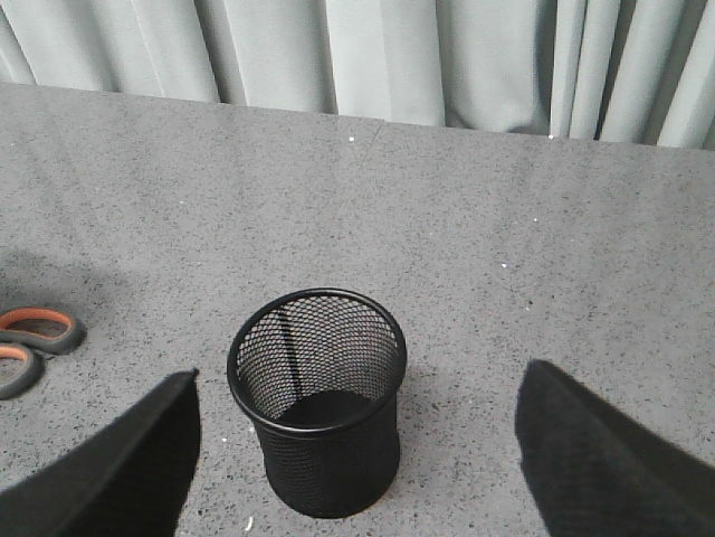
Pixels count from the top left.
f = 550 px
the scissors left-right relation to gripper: left
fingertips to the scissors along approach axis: 26 cm
